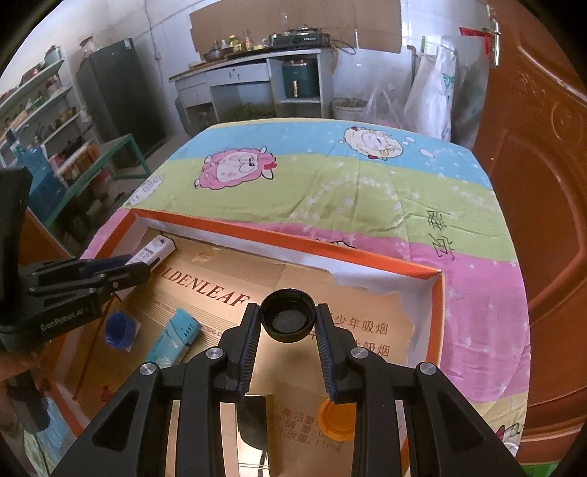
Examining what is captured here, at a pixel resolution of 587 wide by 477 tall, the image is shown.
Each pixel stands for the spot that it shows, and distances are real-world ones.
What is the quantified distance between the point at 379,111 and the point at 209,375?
1146 mm

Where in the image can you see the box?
(293, 240)

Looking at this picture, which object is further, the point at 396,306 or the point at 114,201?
the point at 114,201

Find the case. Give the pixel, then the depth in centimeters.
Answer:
(154,249), 18.8 centimeters

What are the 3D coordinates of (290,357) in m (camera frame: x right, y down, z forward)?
(0.000, 0.067, 0.132)

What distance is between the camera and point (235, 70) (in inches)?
44.00

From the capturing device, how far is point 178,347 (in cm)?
13.0

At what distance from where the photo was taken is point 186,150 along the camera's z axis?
1.187ft

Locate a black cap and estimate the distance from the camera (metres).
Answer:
[288,315], 0.129 metres

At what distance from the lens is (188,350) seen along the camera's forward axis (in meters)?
0.138

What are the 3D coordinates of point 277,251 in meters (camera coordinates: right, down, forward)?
(-0.009, 0.001, 0.170)

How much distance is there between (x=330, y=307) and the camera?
0.149 meters

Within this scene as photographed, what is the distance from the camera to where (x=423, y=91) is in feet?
2.540

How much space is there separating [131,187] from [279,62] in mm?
1479

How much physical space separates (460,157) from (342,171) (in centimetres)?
21.9

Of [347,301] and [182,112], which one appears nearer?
[347,301]

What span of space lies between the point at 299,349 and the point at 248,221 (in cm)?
13.0

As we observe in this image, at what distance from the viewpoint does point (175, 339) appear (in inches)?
5.21

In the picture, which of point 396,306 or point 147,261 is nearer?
point 396,306

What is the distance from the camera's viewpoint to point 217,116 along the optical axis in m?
1.494
